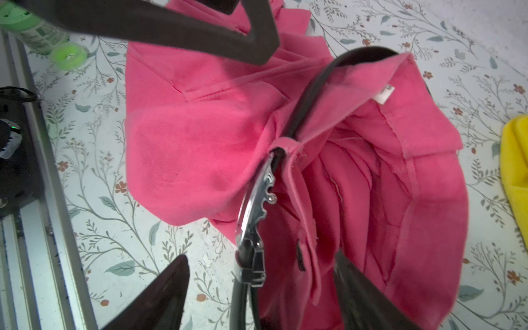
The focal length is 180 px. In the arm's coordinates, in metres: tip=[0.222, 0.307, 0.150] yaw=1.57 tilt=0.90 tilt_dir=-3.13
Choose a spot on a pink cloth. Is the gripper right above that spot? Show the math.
Pink cloth: pixel (369, 189)
Going straight down, the gripper lands at: (263, 264)
Error right in the picture ~ 0.119 m
Error up in the picture ~ 0.068 m
Picture right, in the arm's axes = (cos(yaw), sin(yaw)) = (cos(1.57), sin(1.57)) = (0.001, 1.000)
Picture up, in the arm's axes = (-sin(yaw), cos(yaw)) = (-1.000, 0.001)
Move = error right * picture right + error up * picture up = 0.119 * (0.001, 1.000) + 0.068 * (-1.000, 0.001) = (-0.068, 0.119) m
New position = tip + move = (0.222, 0.307) + (-0.068, 0.119) = (0.154, 0.426) m
Distance to move = sqrt((-0.068)**2 + 0.119**2) = 0.137 m
Lined up (within 0.02 m)? 0.137 >= 0.02, so no
